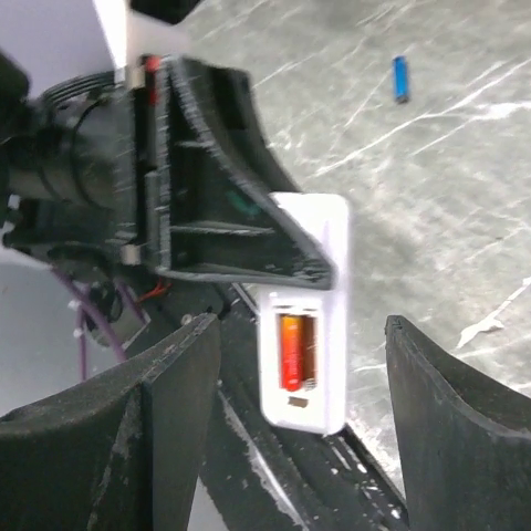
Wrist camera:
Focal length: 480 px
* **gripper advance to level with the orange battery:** 53mm
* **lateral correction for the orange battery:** left by 8mm
